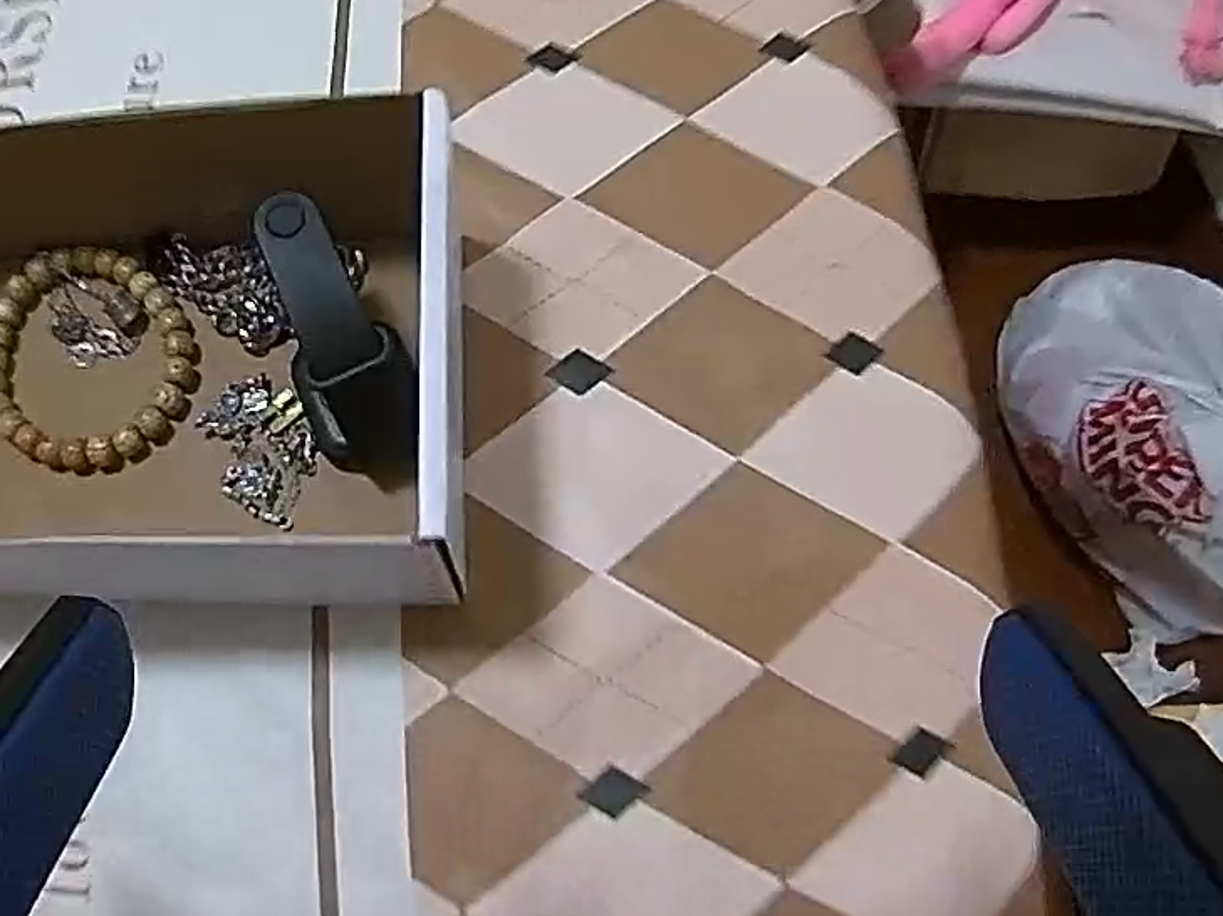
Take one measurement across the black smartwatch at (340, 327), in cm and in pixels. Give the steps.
Physical size ≈ 8.2 cm
Endpoints: (304, 193), (383, 481)
Size in pixels = √((383 - 304)² + (481 - 193)²) = 299 px
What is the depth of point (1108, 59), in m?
0.68
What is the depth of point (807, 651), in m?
0.26
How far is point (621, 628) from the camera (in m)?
0.27
